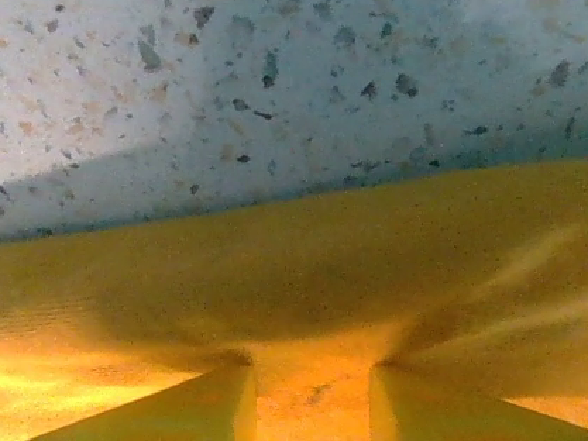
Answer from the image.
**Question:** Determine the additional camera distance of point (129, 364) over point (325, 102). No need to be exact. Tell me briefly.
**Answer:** Looks like 2 centimetres.

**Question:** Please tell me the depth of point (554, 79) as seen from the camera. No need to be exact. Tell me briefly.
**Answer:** Maybe 7 centimetres.

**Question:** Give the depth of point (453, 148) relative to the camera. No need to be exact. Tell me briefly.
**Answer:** Approximately 7 centimetres.

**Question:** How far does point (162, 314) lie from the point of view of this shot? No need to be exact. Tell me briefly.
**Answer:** 9 centimetres.

